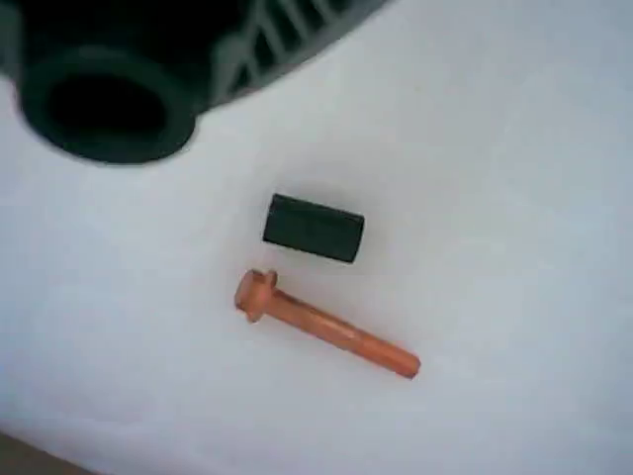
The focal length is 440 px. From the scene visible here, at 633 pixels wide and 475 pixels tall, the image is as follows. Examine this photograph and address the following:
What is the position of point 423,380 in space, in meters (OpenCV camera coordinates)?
(0.071, 0.105, 0.328)

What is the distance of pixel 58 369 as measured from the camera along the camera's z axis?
1.026 feet

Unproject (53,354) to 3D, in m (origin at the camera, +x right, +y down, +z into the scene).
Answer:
(-0.193, 0.082, 0.315)

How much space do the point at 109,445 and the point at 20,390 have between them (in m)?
0.074

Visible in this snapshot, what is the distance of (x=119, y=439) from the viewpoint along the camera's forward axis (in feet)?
0.989

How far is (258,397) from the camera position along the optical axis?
12.49 inches

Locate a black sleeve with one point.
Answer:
[314, 229]

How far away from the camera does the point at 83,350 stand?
318mm

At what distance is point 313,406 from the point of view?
31.8 centimetres

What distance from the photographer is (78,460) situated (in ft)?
0.970

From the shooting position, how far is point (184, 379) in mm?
317

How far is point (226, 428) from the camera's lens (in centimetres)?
30.9
